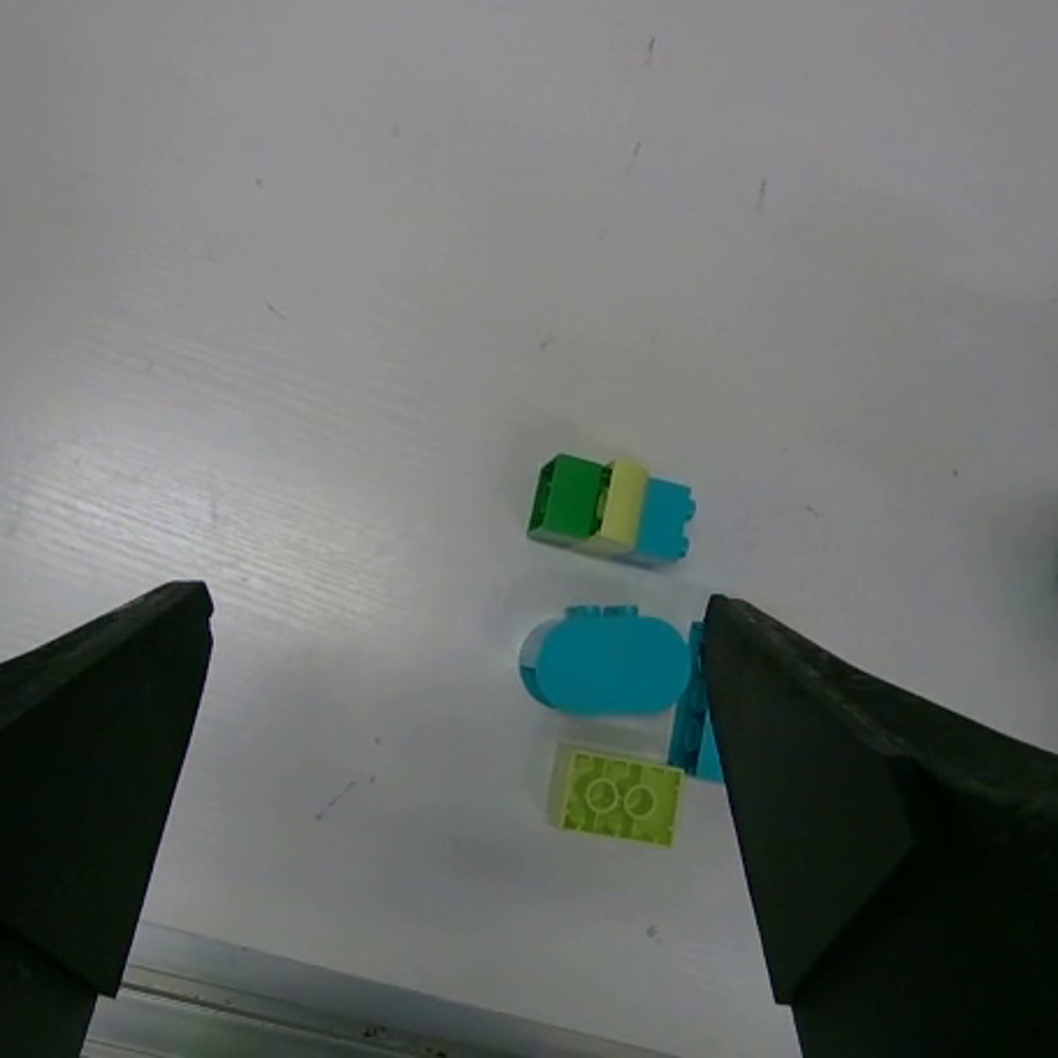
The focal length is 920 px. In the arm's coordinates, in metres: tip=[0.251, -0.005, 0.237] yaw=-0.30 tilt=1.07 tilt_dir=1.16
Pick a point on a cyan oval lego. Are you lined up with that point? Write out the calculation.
Cyan oval lego: at (604, 660)
Spot straight below the gripper: (363, 647)
Gap right in the picture ≈ 0.091 m
Gap up in the picture ≈ -0.004 m
Picture right, in the arm's axes = (cos(yaw), sin(yaw)) = (cos(-0.30), sin(-0.30)) = (0.955, -0.296)
Picture up, in the arm's axes = (-sin(yaw), cos(yaw)) = (0.296, 0.955)
Move = gap right · picture right + gap up · picture up = 0.091 · (0.955, -0.296) + (-0.004) · (0.296, 0.955) = (0.086, -0.031) m
New position = tip + move = (0.251, -0.005) + (0.086, -0.031) = (0.337, -0.036) m
Length of the move = √(0.086² + (-0.031)²) = 0.091 m
Lined up (within 0.02 m)? 0.091 ≥ 0.02, so no
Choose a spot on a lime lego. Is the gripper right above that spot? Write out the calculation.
Lime lego: at (618, 794)
Spot straight below the gripper: (363, 647)
Gap right in the picture ≈ 0.100 m
Gap up in the picture ≈ -0.057 m
Picture right, in the arm's axes = (cos(yaw), sin(yaw)) = (cos(-0.30), sin(-0.30)) = (0.955, -0.296)
Picture up, in the arm's axes = (-sin(yaw), cos(yaw)) = (0.296, 0.955)
Move = gap right · picture right + gap up · picture up = 0.100 · (0.955, -0.296) + (-0.057) · (0.296, 0.955) = (0.079, -0.084) m
New position = tip + move = (0.251, -0.005) + (0.079, -0.084) = (0.330, -0.089) m
Length of the move = √(0.079² + (-0.084)²) = 0.115 m
Lined up (within 0.02 m)? 0.115 ≥ 0.02, so no
